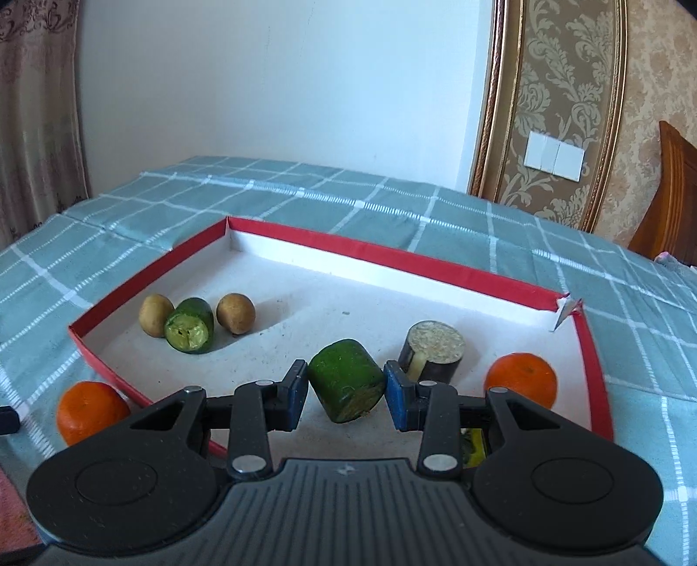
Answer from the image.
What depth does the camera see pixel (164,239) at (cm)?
31.6cm
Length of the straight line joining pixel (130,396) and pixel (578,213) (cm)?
95.6cm
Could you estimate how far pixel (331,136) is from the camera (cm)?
75.0cm
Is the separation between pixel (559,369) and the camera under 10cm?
no
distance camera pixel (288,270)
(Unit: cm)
27.5cm
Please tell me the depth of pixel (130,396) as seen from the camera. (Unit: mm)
130mm
